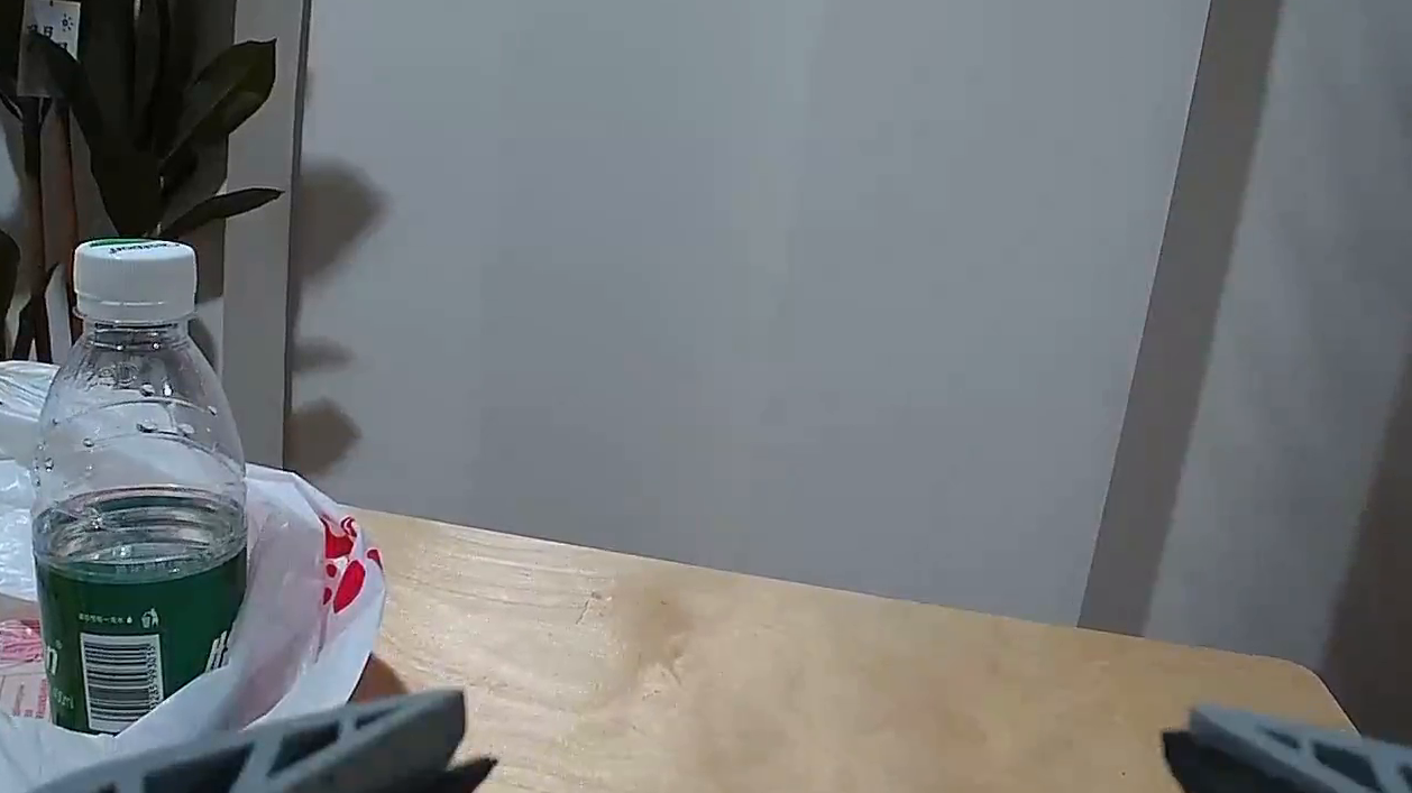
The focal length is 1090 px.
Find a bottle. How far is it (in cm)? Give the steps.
Pixel: (136, 457)
Endpoints: (34, 488), (245, 482)
Span in the image = √((245 - 34)² + (488 - 482)²) = 211 px
Physical span ≈ 5.8 cm
Depth = focal length × physical span / span in the image = 1090 × 5.8 / 211 = 30.0 cm
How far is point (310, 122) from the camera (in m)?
1.666
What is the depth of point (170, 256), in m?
0.286
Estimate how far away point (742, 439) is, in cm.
173.8
